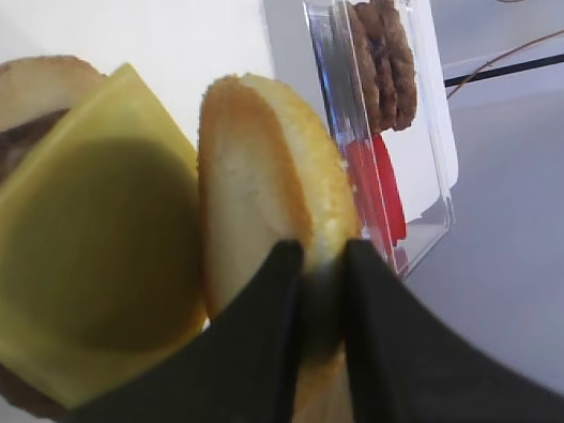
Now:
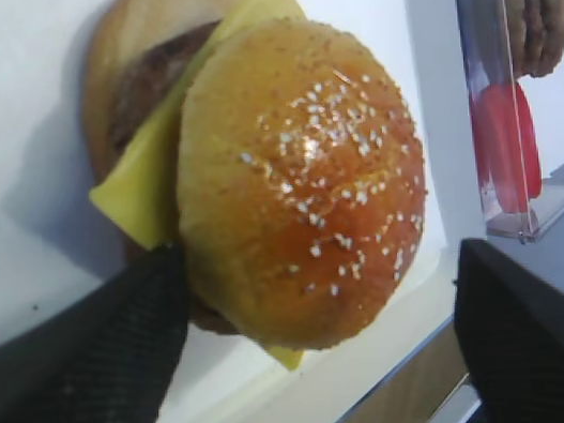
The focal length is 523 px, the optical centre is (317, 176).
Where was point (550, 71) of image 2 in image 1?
[408, 124]
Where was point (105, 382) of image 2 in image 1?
on the gripper
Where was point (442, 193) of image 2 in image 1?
hidden
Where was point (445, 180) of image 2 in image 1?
hidden
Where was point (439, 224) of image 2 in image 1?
hidden
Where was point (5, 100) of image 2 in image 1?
out of view
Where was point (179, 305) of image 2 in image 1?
on the gripper
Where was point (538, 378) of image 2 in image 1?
on the gripper
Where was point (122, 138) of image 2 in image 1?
out of view
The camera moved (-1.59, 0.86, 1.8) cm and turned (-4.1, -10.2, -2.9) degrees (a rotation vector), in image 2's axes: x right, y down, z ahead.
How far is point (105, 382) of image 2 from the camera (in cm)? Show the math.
In image 1: it moves with the camera, so can't triangulate
Depth ≈ 8.0 cm
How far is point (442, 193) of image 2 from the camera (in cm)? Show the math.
In image 1: hidden, so can't triangulate
Depth ≈ 31.0 cm
